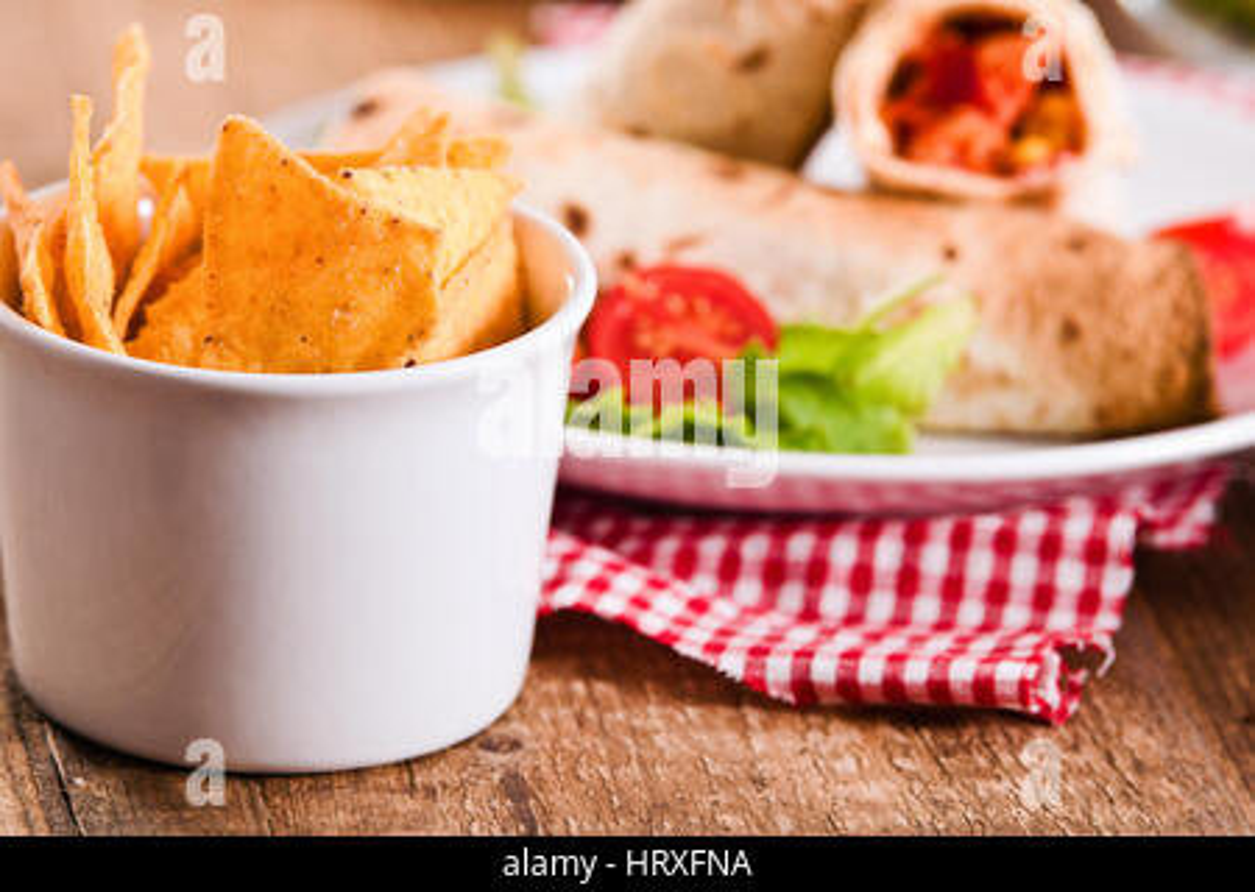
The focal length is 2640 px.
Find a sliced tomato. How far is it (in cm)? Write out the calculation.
Location: (676, 321)
Edge pixels: (587, 330), (768, 313)
Size in pixels = √((768 − 587)² + (330 − 313)²) = 182 px
Physical size ≈ 3.4 cm
Depth = focal length × physical size ÷ size in pixels = 2640 × 3.4 ÷ 182 = 49.3 cm
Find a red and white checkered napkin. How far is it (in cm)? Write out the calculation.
Location: (877, 592)
Edge pixels: (548, 592), (1206, 536)
Size in pixels = √((1206 − 548)² + (592 − 536)²) = 660 px
Physical size ≈ 11.2 cm
Depth = focal length × physical size ÷ size in pixels = 2640 × 11.2 ÷ 660 = 44.8 cm
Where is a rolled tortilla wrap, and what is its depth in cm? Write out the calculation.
Location: (857, 249)
Edge pixels: (363, 98), (1208, 374)
Size in pixels = √((1208 − 363)² + (374 − 98)²) = 889 px
Physical size ≈ 17.2 cm
Depth = focal length × physical size ÷ size in pixels = 2640 × 17.2 ÷ 889 = 51.1 cm
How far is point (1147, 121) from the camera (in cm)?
62.0
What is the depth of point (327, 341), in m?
0.370
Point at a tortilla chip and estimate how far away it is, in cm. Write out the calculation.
Location: (308, 263)
Edge pixels: (213, 177), (405, 349)
Size in pixels = √((405 − 213)² + (349 − 177)²) = 258 px
Physical size ≈ 3.6 cm
Depth = focal length × physical size ÷ size in pixels = 2640 × 3.6 ÷ 258 = 36.8 cm
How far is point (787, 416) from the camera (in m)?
0.468
